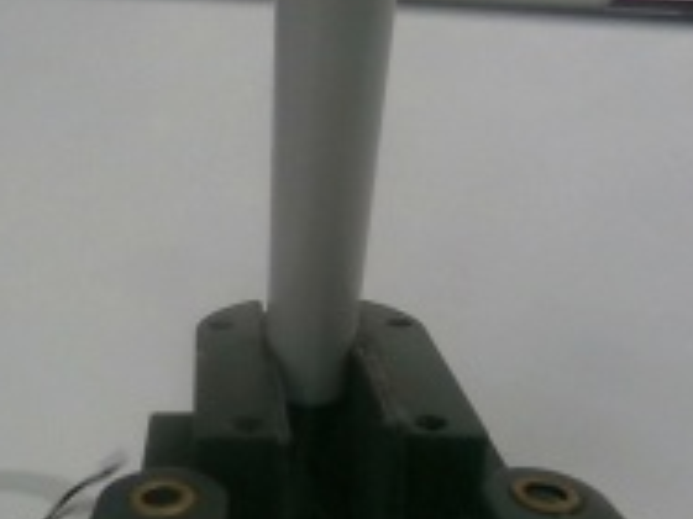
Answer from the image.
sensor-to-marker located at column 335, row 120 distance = 8.1 centimetres
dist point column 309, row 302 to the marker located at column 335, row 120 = 2.1 centimetres
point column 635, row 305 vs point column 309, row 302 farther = Point column 635, row 305
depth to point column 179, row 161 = 17.8 centimetres
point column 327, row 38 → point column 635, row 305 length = 8.2 centimetres
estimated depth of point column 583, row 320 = 13.8 centimetres
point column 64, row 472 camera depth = 14.4 centimetres
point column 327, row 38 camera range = 7.6 centimetres
